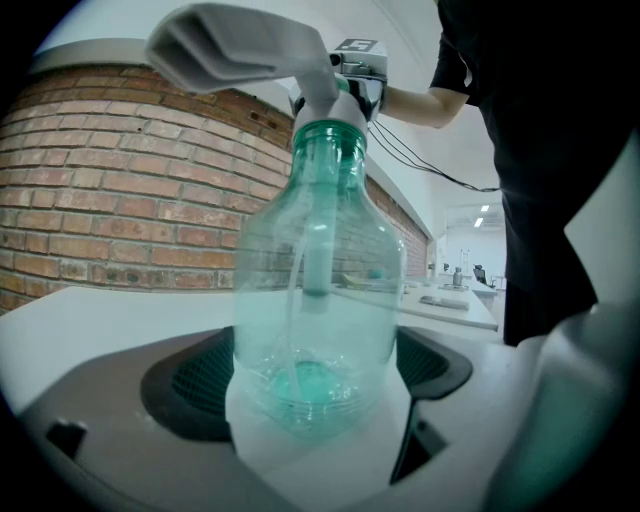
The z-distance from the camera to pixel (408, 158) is 117.4 cm.
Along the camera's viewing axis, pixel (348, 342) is 8.0 cm out.
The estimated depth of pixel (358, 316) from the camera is 8.0 cm.
